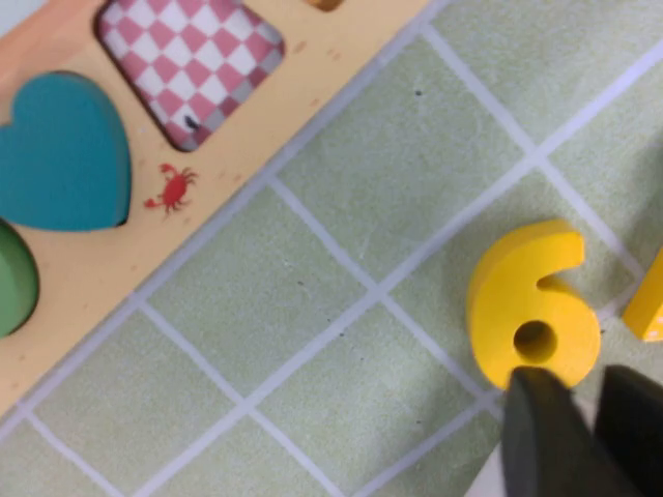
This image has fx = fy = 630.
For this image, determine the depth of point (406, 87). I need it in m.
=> Approximately 0.146 metres.
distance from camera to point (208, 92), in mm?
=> Approximately 147 millimetres.
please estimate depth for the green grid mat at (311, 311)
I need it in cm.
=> Approximately 16.2 centimetres.
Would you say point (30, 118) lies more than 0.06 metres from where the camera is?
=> Yes.
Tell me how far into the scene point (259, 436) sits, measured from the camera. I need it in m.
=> Approximately 0.172 metres.
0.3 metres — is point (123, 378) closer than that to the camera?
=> Yes.
